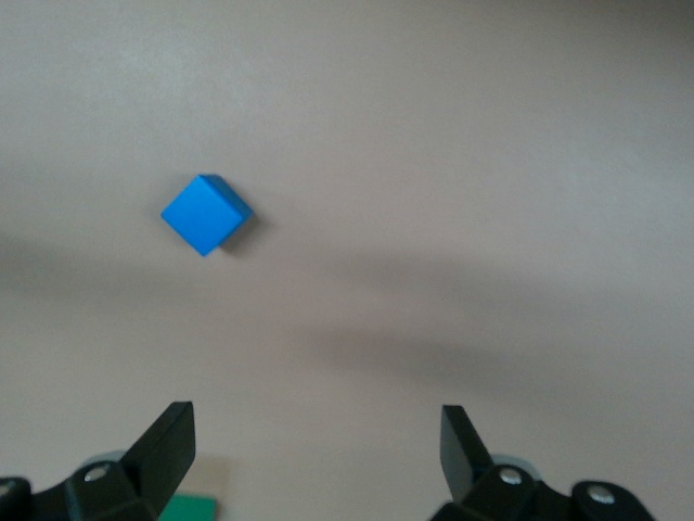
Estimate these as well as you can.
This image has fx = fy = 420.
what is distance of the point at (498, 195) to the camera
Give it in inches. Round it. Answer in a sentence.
The estimated depth of the point at (498, 195) from the camera is 16 inches.
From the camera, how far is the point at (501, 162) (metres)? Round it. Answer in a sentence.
The z-distance from the camera to the point at (501, 162) is 0.39 metres.
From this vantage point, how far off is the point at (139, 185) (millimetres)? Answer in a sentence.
The distance between the lens and the point at (139, 185) is 384 millimetres.
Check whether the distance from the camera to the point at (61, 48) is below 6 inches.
no
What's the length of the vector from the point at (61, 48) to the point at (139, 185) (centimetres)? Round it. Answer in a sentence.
The point at (61, 48) and the point at (139, 185) sit about 13 centimetres from each other.
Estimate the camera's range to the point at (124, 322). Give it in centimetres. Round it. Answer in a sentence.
The point at (124, 322) has a depth from the camera of 41 centimetres.
